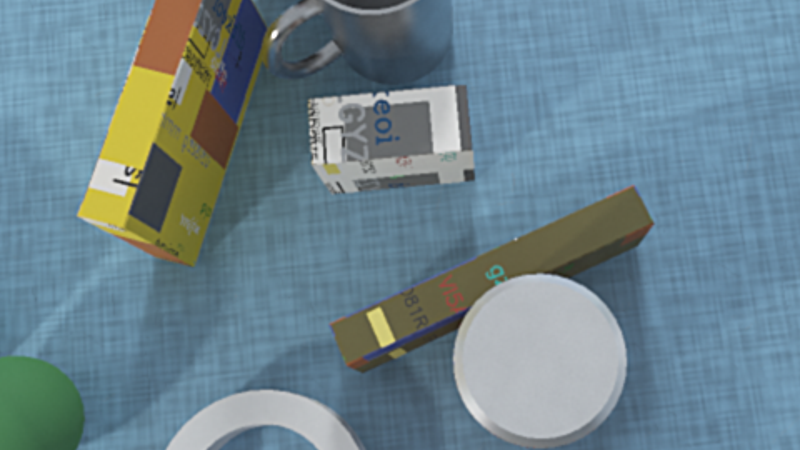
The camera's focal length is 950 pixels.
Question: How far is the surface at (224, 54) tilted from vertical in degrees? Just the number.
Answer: 0

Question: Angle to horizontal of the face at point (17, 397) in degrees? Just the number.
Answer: 35

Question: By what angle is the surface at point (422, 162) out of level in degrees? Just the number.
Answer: 89

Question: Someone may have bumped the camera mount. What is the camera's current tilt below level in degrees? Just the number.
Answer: 76

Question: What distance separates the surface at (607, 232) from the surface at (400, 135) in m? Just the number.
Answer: 0.114

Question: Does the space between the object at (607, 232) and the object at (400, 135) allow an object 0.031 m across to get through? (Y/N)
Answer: Y

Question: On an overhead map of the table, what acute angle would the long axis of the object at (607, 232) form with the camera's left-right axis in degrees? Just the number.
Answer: 24

